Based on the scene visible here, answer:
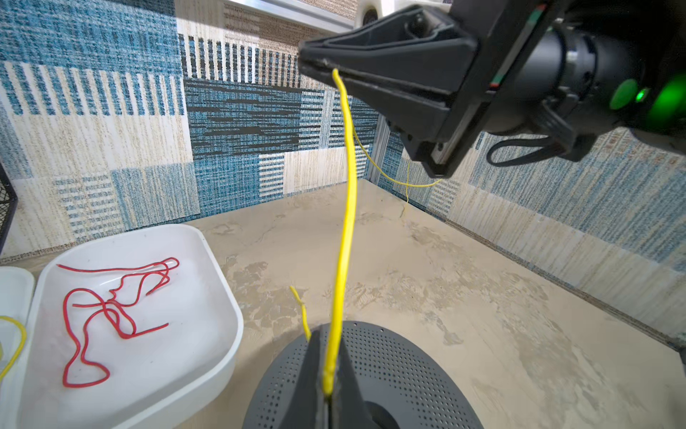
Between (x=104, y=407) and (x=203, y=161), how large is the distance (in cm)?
38.5

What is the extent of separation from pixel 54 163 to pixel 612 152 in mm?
940

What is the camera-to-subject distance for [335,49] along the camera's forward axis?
4.54 inches

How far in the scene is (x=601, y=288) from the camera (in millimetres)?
488

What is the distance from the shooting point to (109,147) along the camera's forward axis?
15.67 inches

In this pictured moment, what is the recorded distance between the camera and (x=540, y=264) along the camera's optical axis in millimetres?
554

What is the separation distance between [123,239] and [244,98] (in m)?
0.325

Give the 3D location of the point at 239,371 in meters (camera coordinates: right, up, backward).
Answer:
(-0.102, -0.174, -0.273)

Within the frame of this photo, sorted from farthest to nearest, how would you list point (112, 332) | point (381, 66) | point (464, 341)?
point (464, 341) → point (112, 332) → point (381, 66)

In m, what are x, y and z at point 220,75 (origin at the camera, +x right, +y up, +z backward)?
(-0.207, 0.234, -0.458)

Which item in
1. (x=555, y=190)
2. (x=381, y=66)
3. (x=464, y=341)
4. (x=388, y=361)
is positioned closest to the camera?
(x=381, y=66)

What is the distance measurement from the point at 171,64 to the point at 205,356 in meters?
0.426

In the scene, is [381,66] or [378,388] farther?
[378,388]

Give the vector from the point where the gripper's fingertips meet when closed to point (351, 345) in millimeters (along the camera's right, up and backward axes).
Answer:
(23, -82, -152)

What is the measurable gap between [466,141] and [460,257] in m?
0.466

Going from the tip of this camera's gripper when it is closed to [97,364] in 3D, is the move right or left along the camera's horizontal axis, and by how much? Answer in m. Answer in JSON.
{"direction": "left", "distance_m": 0.242}

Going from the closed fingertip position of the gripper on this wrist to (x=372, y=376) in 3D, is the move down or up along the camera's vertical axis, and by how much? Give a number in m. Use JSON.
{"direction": "down", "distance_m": 0.097}

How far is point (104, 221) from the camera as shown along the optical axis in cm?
43.0

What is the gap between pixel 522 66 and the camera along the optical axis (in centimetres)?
10.8

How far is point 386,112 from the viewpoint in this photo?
12.7cm

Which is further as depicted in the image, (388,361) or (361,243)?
(361,243)

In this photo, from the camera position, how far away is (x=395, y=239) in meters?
0.547

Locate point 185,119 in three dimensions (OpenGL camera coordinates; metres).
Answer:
(-0.269, 0.154, -0.452)

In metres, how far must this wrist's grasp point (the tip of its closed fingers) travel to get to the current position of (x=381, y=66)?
0.117

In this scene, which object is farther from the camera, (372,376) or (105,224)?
(105,224)

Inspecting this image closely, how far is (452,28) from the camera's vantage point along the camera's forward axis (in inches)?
4.32

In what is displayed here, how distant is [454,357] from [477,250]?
1.011ft
